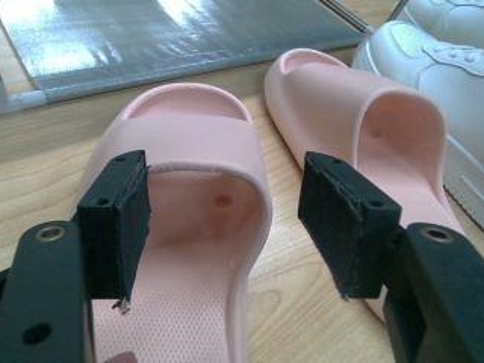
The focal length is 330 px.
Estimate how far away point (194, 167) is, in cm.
12.2
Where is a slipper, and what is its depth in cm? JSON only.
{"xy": [347, 115], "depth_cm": 21.6}
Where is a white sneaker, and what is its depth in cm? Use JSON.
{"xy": [469, 79], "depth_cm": 27.8}
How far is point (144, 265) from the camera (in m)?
0.188
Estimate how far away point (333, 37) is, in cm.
43.0
